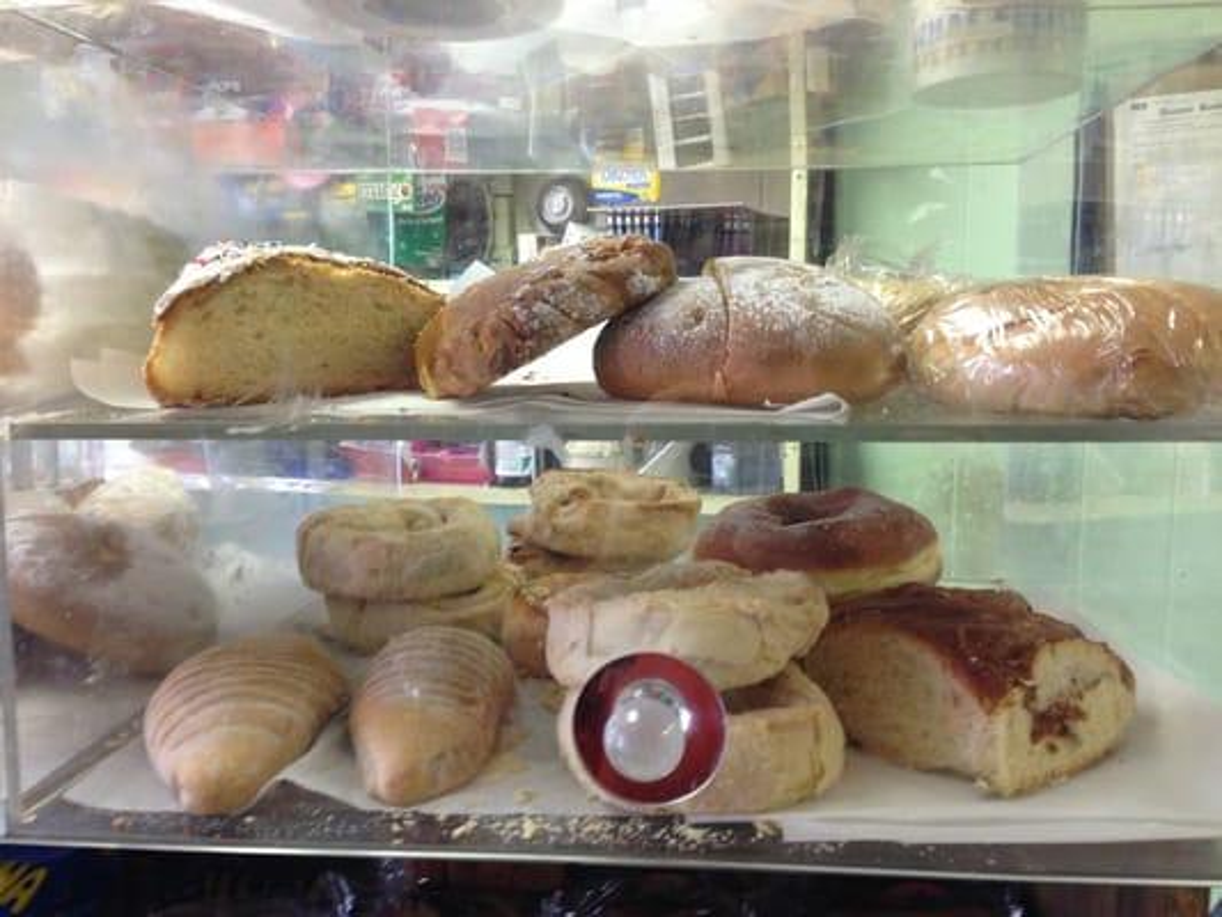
What depth does the camera see the round bun at column 753, row 340 at? Use cm. Round it. Leave out the unit.
=> 64
What's the overall length of the round bun at column 753, row 340? Use cm. Round it. Leave out the unit.
=> 13
what depth is the crusty bread loaf at column 973, row 686 at
Use cm. Round it. Leave out the unit.
=> 63
Which is largest, the ring-shaped donut at column 828, row 539 or the crusty bread loaf at column 973, row 686?
=> crusty bread loaf
